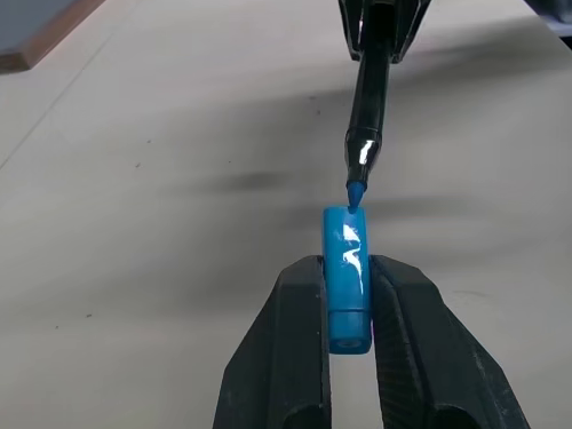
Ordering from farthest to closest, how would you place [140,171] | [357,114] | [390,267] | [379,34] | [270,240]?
1. [140,171]
2. [270,240]
3. [379,34]
4. [357,114]
5. [390,267]

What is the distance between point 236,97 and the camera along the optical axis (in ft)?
1.028

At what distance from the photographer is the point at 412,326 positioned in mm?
69

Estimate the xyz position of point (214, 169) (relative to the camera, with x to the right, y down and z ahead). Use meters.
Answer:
(-0.039, -0.024, 0.251)

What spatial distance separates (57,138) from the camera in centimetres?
31.8

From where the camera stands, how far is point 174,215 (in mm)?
227

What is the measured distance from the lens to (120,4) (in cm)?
56.8

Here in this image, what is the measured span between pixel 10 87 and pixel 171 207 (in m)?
0.278

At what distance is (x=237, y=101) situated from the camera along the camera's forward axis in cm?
30.8

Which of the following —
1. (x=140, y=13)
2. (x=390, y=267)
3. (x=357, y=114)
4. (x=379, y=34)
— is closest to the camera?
(x=390, y=267)

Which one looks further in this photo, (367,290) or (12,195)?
(12,195)

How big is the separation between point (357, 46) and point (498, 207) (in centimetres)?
9.3

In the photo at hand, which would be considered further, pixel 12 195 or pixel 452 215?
pixel 12 195

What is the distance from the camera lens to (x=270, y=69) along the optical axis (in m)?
0.338

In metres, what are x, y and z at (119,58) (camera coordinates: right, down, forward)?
(-0.149, -0.140, 0.416)

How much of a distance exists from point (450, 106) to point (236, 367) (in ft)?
0.775

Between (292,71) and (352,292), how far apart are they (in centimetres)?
26.5

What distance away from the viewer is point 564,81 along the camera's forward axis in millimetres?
268

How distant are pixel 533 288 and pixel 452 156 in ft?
0.285

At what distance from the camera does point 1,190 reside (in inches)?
11.05

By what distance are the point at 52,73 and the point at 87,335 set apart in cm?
32.4

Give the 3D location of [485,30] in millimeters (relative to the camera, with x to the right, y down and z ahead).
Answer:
(150, -139, 339)

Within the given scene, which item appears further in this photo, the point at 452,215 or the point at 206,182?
the point at 206,182
